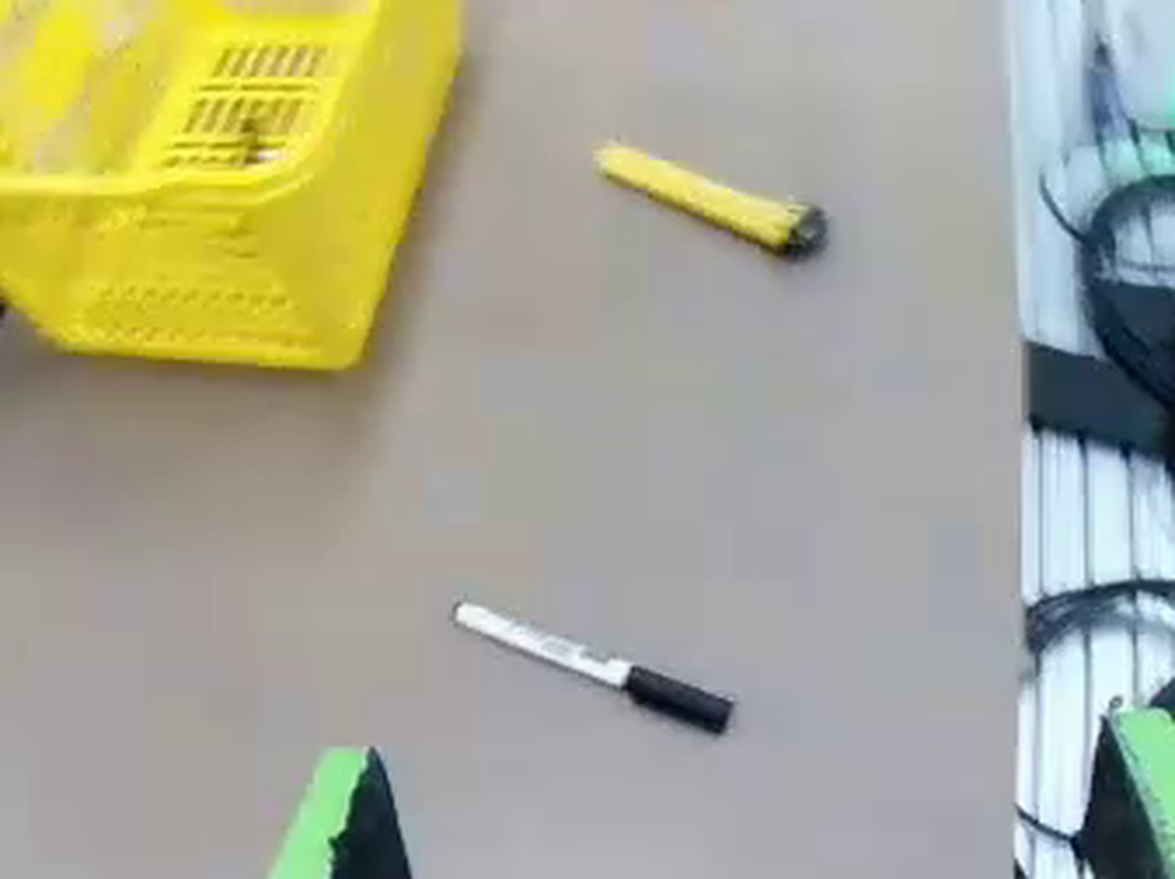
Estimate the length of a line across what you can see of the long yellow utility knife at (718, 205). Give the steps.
Physical size ~ 14.2 cm
Edge pixels: (599, 168), (826, 240)
Size in the image = sqrt((826 - 599)**2 + (240 - 168)**2) = 238 px
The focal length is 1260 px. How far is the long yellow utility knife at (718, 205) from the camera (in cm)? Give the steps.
Distance = focal length * physical size / size in the image = 1260 * 14.2 / 238 = 75.2 cm
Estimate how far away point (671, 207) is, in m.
0.72
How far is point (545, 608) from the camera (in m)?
0.58
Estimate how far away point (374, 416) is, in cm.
64.7
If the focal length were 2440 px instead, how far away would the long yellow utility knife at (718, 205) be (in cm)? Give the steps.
Distance = focal length * physical size / size in the image = 2440 * 14.2 / 238 = 145.6 cm
